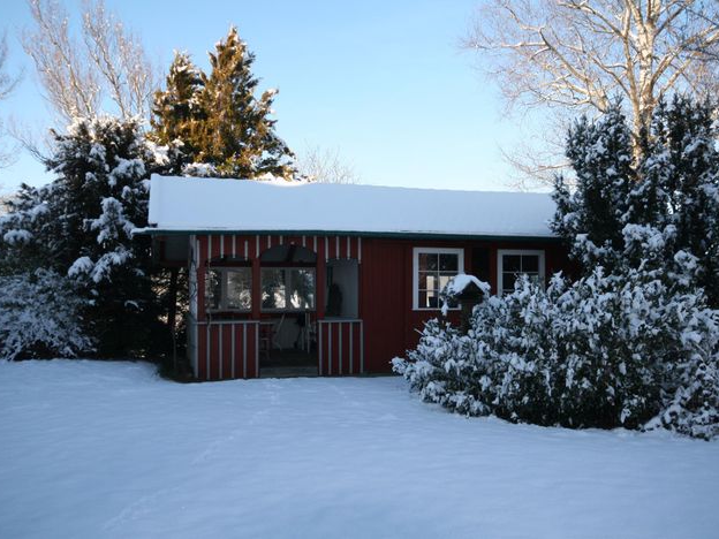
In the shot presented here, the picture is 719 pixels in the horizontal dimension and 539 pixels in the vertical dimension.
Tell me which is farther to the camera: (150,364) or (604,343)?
(150,364)

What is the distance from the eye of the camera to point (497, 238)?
11874 mm

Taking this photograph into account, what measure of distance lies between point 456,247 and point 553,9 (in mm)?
10904

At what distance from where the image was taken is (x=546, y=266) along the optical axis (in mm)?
12715

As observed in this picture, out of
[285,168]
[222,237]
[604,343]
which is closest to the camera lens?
[604,343]

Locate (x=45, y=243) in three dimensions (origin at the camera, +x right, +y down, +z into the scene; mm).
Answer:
(-6992, -577, 13821)

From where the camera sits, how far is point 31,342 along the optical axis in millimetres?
12311

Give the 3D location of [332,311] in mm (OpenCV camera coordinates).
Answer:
(-625, 969, 14361)

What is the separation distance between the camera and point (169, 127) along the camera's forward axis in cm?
2249

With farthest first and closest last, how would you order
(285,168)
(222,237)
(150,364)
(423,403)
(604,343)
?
(285,168), (150,364), (222,237), (423,403), (604,343)

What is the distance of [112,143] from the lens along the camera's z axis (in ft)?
45.2

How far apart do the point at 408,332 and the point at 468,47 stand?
39.3 feet

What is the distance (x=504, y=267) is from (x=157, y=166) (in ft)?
27.8

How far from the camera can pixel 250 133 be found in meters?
23.5

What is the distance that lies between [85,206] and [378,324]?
22.8 ft

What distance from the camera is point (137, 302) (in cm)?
1353

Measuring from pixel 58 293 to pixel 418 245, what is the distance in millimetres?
7449

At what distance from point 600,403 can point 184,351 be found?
10.4 metres

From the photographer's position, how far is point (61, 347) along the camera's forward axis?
12.7 m

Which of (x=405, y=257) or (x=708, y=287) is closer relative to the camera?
(x=708, y=287)

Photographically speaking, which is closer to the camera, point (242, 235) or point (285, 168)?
point (242, 235)

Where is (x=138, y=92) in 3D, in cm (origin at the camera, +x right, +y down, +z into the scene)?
(-882, -707, 2484)

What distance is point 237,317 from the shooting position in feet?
45.1
